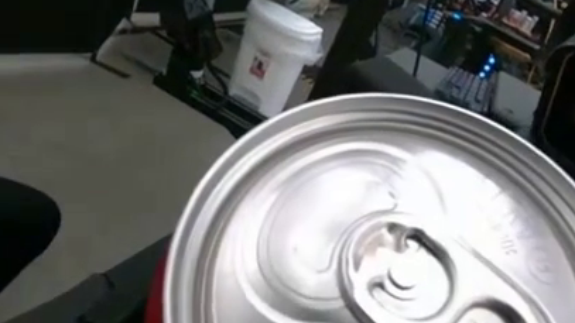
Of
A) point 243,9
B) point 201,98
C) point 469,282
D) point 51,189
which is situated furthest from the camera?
point 243,9

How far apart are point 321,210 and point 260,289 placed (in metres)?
0.015

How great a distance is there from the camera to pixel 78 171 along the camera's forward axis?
174.8cm

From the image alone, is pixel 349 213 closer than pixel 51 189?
Yes

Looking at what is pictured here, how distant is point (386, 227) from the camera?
0.068m

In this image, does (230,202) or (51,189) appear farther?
(51,189)

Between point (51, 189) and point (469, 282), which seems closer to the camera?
point (469, 282)

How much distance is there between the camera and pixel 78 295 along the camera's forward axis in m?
0.070

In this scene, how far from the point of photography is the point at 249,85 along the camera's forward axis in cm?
249.4

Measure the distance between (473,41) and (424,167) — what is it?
325.8 centimetres

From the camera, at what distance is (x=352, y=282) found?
0.203 feet

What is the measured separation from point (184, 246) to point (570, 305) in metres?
0.057

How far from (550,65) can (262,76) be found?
92.48 inches

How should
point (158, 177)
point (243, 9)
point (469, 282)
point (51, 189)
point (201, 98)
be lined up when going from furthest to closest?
point (243, 9)
point (158, 177)
point (51, 189)
point (201, 98)
point (469, 282)

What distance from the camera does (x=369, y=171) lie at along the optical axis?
74mm

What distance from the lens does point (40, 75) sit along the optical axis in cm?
214.5

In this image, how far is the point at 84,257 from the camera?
146.0cm

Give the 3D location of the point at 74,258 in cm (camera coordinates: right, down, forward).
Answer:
(-65.5, 30.0, 144.3)

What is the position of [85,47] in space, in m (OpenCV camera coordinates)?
(-1.045, -0.595, 2.405)

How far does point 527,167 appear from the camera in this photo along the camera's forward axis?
0.073 m

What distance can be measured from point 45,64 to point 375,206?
251.3 cm

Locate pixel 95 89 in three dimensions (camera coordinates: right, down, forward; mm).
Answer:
(-920, -347, 2231)

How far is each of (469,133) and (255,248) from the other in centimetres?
4.0
